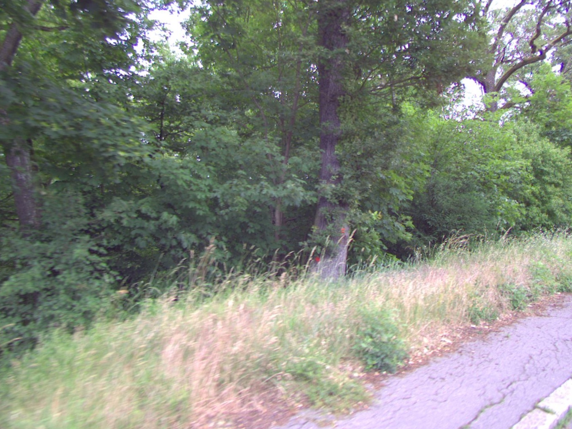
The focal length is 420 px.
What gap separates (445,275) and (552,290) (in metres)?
2.25

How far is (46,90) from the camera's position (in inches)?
184

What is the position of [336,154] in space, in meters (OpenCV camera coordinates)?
(1.07, -1.22, 9.01)

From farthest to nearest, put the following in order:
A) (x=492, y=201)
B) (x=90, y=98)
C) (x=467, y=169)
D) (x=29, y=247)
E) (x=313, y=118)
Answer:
(x=467, y=169)
(x=492, y=201)
(x=313, y=118)
(x=29, y=247)
(x=90, y=98)

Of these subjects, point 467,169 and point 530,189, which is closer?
point 530,189

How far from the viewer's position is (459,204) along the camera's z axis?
12.9 metres

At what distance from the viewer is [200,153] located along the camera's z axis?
30.2 feet

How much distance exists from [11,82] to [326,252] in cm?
624

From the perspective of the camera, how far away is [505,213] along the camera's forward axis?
14737 mm

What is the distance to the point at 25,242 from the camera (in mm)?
5523

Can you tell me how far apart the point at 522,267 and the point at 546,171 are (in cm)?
1034

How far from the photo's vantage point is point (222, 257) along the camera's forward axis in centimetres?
788

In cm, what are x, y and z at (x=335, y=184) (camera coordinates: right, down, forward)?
(100, -59, 872)

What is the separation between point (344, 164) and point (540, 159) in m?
10.1

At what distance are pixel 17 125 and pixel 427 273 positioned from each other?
6.27m

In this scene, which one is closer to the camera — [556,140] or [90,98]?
[90,98]

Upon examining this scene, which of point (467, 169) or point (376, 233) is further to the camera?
point (467, 169)

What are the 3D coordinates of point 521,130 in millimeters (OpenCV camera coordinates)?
(9071, -3131, 16753)

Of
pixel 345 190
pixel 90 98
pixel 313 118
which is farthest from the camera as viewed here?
pixel 313 118

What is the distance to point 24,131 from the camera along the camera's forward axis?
4624mm

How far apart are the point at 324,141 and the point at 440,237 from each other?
5439 millimetres

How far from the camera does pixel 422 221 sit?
605 inches

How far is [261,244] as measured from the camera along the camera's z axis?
31.0ft
